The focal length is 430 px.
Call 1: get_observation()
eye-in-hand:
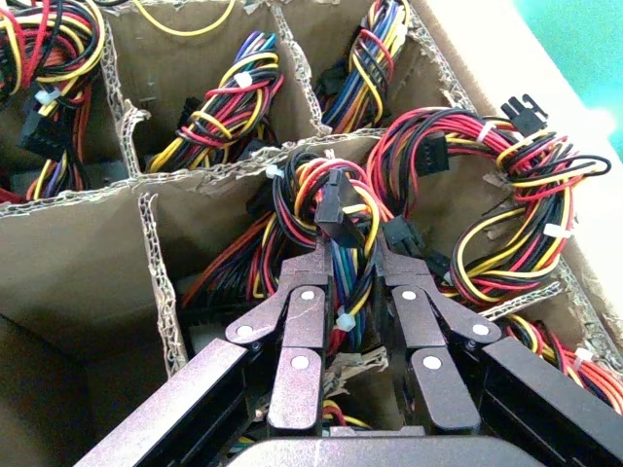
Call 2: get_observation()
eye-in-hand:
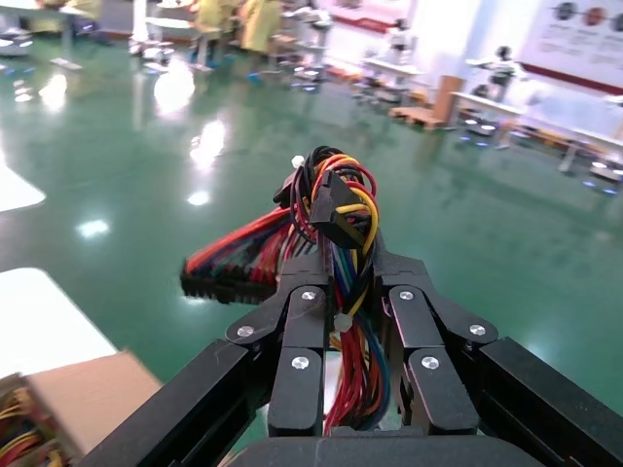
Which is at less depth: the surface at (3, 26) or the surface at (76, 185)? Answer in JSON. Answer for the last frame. {"value": "surface at (76, 185)"}
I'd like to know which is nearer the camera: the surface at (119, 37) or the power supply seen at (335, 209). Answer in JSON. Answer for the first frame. {"value": "power supply seen at (335, 209)"}
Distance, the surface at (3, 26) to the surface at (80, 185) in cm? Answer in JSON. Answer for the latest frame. {"value_cm": 367.4}
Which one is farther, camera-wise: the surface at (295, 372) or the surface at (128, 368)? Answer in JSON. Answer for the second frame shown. {"value": "surface at (128, 368)"}
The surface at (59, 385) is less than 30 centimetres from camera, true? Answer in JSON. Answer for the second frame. {"value": false}
